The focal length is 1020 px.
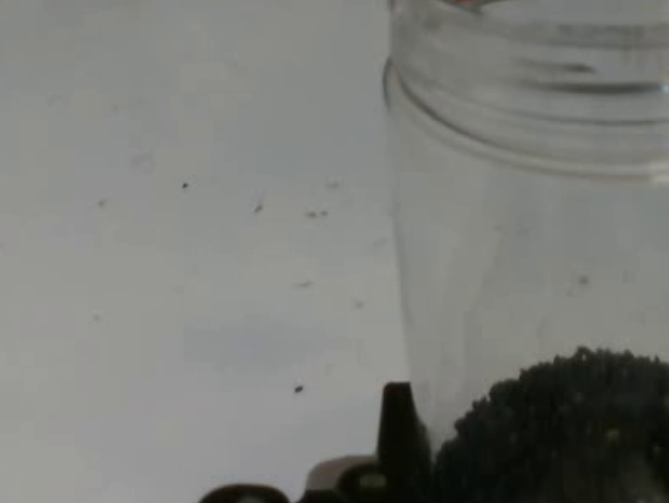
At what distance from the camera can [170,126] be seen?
509mm

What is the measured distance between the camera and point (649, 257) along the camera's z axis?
122 millimetres

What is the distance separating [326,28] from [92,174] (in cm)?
19.0

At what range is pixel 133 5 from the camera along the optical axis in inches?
25.71

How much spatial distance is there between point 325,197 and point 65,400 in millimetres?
147

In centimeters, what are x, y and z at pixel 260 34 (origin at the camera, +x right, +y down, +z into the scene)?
(-4.3, -12.6, 59.9)

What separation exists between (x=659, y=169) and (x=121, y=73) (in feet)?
1.589

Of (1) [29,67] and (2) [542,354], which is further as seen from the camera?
(1) [29,67]

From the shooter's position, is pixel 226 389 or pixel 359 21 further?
pixel 359 21

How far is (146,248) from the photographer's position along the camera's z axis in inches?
16.54

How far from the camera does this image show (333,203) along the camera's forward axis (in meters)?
0.438

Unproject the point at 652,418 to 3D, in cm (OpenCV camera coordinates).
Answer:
(4.2, 2.2, 13.5)

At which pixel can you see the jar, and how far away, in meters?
[613, 189], 0.116 meters

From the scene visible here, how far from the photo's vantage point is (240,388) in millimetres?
344

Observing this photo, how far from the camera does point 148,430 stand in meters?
0.331

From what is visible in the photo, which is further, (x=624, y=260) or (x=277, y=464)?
(x=277, y=464)

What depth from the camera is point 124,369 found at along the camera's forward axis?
35.7cm

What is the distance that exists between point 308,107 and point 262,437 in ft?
0.762
